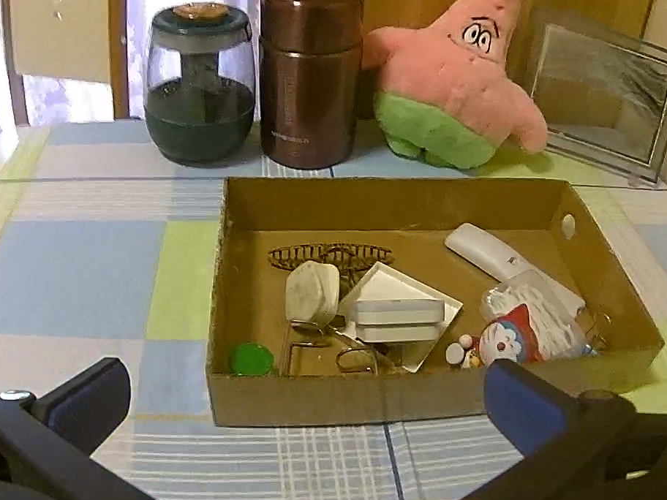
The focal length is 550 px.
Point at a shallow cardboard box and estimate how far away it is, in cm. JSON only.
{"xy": [346, 408], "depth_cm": 34.9}
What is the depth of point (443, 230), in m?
0.532
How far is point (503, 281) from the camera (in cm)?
43.4
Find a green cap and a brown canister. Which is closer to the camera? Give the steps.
Green cap: at (251, 359), depth: about 36.8 cm
Brown canister: at (311, 74), depth: about 54.4 cm
Depths: 36.8 < 54.4
Answer: green cap
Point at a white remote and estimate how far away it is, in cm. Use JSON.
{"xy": [485, 249], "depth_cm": 49.0}
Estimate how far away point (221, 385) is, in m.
0.324
